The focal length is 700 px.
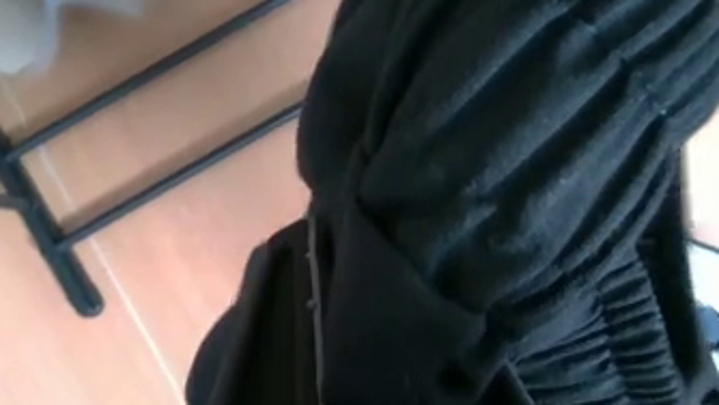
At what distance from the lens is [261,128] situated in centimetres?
118.1

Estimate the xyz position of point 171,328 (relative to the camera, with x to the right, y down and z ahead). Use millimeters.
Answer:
(-315, 212, 1143)

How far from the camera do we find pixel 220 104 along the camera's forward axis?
1188mm

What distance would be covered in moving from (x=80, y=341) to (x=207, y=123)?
1.396ft

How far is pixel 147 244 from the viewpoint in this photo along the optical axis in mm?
1160

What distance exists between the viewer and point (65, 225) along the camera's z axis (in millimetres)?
1160

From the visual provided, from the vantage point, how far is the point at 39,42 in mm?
1178

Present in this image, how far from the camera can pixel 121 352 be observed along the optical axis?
113.4 centimetres

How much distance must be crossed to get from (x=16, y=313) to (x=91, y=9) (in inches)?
20.96

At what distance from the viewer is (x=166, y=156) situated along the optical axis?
3.859 ft

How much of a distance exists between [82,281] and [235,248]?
261mm

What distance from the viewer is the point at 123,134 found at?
1176 millimetres

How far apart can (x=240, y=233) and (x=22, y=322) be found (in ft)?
1.316

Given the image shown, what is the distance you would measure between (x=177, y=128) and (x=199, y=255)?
8.56 inches

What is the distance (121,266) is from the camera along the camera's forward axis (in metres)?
1.153

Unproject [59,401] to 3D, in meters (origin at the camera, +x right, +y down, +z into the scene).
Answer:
(-0.505, 0.335, 1.117)

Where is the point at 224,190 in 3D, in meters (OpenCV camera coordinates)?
(-0.226, -0.018, 1.177)
